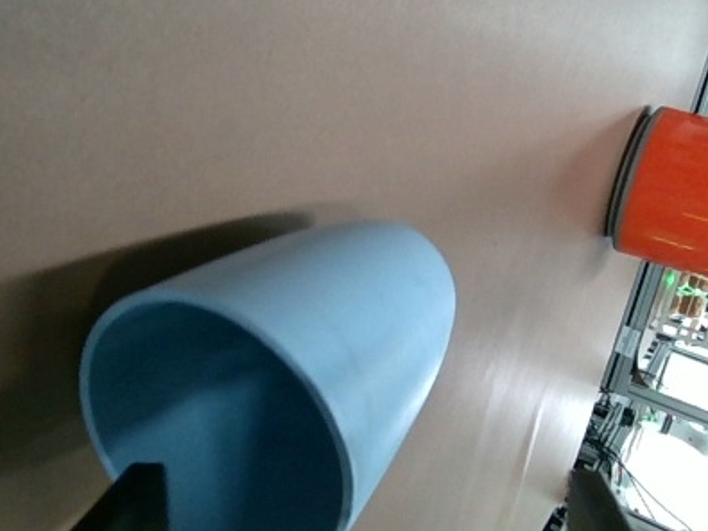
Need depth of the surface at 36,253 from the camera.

About 16.0 centimeters from the camera.

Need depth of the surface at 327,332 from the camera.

About 16.3 centimeters from the camera.

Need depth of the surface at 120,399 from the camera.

About 18.7 centimeters from the camera.

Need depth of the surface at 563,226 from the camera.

About 60.5 centimeters from the camera.

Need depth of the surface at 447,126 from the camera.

About 32.4 centimeters from the camera.

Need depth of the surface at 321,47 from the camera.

About 22.3 centimeters from the camera.

